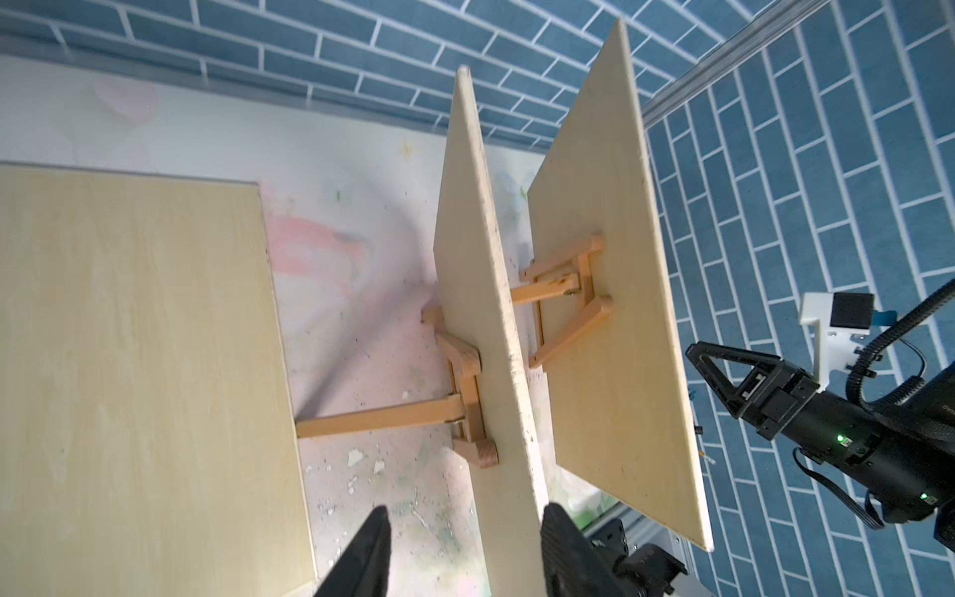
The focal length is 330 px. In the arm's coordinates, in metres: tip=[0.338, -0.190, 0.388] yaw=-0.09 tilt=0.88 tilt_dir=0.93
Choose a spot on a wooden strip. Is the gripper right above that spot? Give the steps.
Wooden strip: at (592, 243)
Spot straight below the gripper: (300, 435)
Gap right in the image ~ 0.247 m
Gap up in the image ~ 0.194 m
Image right, in the arm's axes = (cos(yaw), sin(yaw)) = (cos(-0.09), sin(-0.09)) = (0.996, -0.090)
Image up, in the arm's axes = (-sin(yaw), cos(yaw)) = (0.090, 0.996)
Move = gap right * image right + gap up * image up = 0.247 * (0.996, -0.090) + 0.194 * (0.090, 0.996) = (0.263, 0.171) m
New position = tip + move = (0.338, -0.190) + (0.263, 0.171) = (0.601, -0.019) m
Length of the move = sqrt(0.263**2 + 0.171**2) = 0.314 m
Lined up (within 0.02 m)? 0.314 >= 0.02, so no
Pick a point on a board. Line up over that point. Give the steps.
Board: at (154, 496)
Spot straight below the gripper: (300, 435)
Gap right in the image ~ -0.123 m
Gap up in the image ~ -0.050 m
Image right, in the arm's axes = (cos(yaw), sin(yaw)) = (cos(-0.09), sin(-0.09)) = (0.996, -0.090)
Image up, in the arm's axes = (-sin(yaw), cos(yaw)) = (0.090, 0.996)
Move = gap right * image right + gap up * image up = -0.123 * (0.996, -0.090) + (-0.050) * (0.090, 0.996) = (-0.127, -0.039) m
New position = tip + move = (0.338, -0.190) + (-0.127, -0.039) = (0.211, -0.229) m
Length of the move = sqrt((-0.127)**2 + (-0.039)**2) = 0.133 m
Lined up before the move (within 0.02 m)? 0.133 >= 0.02, so no
